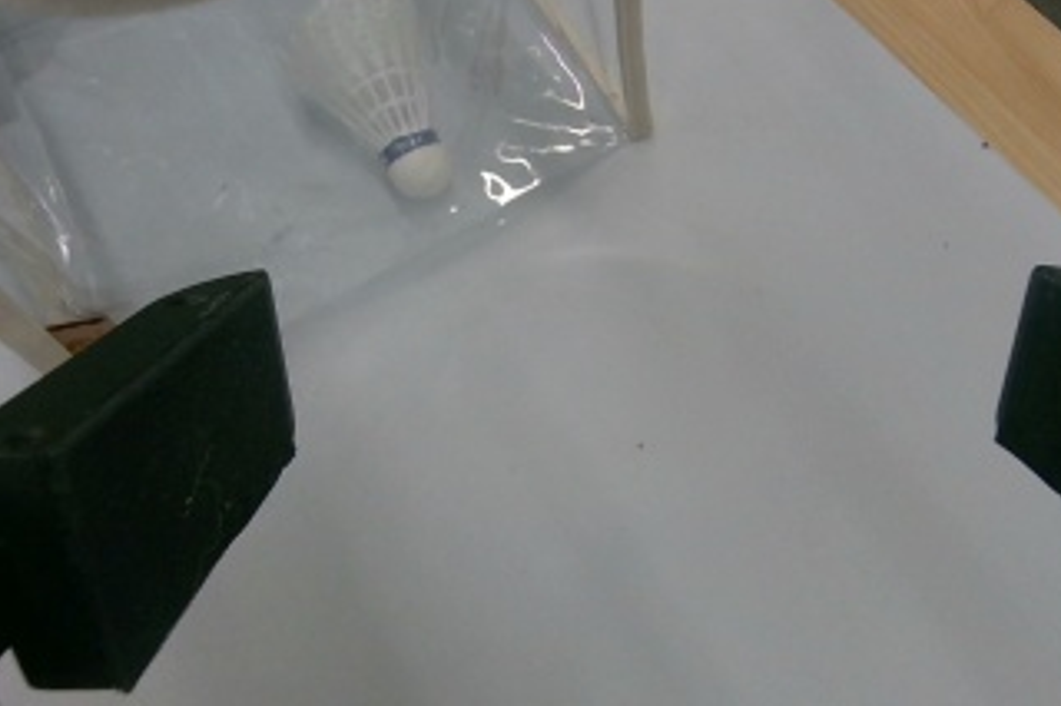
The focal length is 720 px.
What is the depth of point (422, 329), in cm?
28.6
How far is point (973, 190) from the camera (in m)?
0.31
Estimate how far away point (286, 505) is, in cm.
26.1
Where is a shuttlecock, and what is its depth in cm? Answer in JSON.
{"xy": [376, 84], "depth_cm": 32.7}
